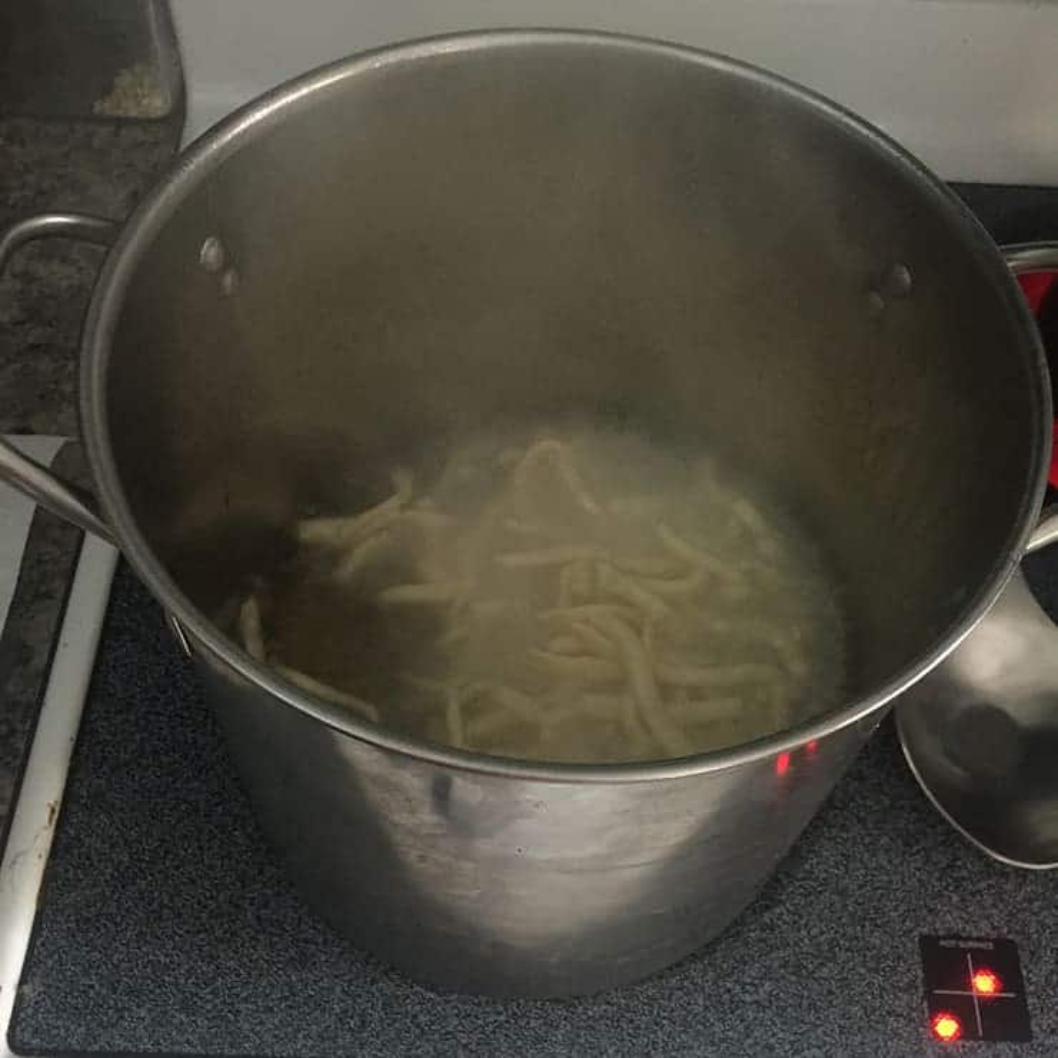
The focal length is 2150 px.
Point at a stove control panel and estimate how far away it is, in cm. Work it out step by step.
Pixel: (974, 990)
Endpoints: (930, 937), (1018, 1041)
Span in pixels = √((1018 − 930)² + (1041 − 937)²) = 136 px
Physical span ≈ 4.8 cm
Depth = focal length × physical span ÷ span in pixels = 2150 × 4.8 ÷ 136 = 75.9 cm
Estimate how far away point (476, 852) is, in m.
0.65
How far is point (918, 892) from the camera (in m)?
0.78
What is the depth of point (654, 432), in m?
0.91
